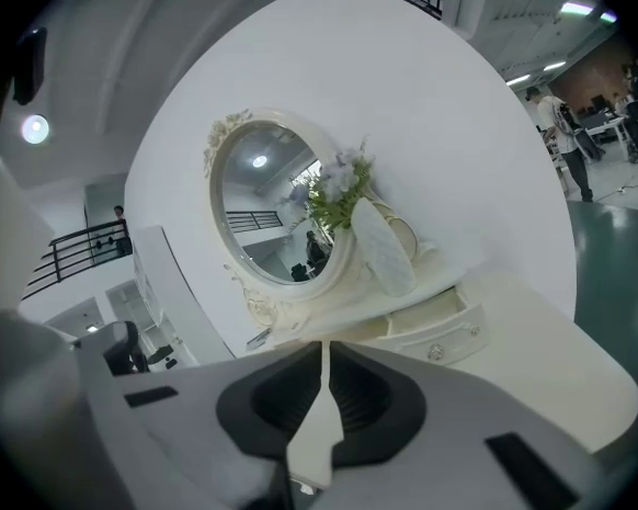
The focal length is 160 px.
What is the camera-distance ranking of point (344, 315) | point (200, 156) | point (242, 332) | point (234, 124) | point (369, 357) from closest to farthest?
point (369, 357)
point (344, 315)
point (234, 124)
point (200, 156)
point (242, 332)

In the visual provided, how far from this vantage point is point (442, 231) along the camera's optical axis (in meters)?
0.345

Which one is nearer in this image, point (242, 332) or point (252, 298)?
point (252, 298)

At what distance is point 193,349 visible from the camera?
0.888 metres

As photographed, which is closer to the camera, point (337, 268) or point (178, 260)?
point (337, 268)

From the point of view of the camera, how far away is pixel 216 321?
1.022 metres

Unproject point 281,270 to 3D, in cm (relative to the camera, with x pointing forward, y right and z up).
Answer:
(57.5, -13.3, -5.4)

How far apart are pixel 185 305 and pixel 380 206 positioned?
1358mm

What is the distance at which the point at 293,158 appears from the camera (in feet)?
1.440

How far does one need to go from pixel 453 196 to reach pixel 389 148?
7.42 inches

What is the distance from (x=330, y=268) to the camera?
450 millimetres

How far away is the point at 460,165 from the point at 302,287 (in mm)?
546

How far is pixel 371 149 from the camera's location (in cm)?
35.5

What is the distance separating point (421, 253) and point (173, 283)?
1468 mm

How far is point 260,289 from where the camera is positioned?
0.578 meters

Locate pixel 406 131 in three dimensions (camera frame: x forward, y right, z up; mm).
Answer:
(310, 203, 295)

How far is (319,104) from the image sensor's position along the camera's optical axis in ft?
1.189
